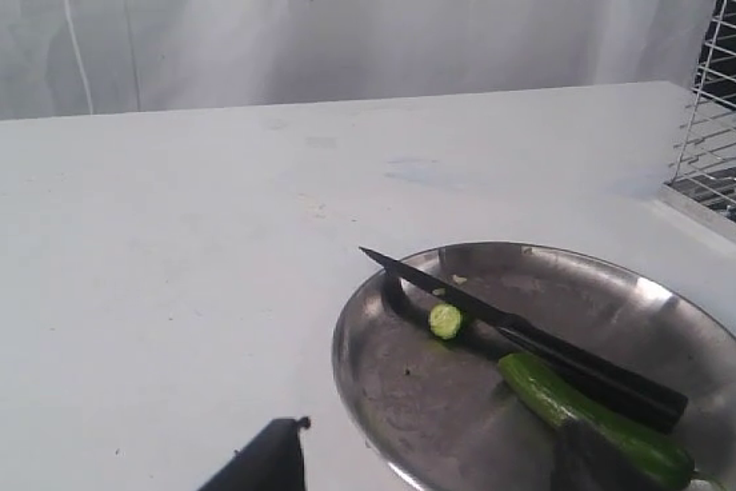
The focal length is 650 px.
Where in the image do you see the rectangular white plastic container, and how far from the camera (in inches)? No rectangular white plastic container in view, so I can't say.
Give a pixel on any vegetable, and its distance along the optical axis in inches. (538, 384), 13.4 inches
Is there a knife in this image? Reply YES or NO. YES
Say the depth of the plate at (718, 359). 15.2 inches
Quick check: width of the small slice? 0.9 inches
